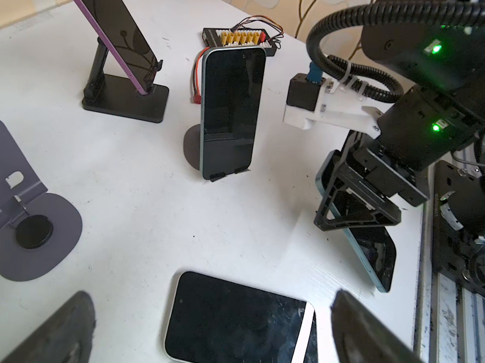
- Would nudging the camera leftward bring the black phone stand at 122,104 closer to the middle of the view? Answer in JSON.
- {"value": "yes"}
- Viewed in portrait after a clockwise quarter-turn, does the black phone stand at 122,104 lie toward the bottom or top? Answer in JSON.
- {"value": "top"}
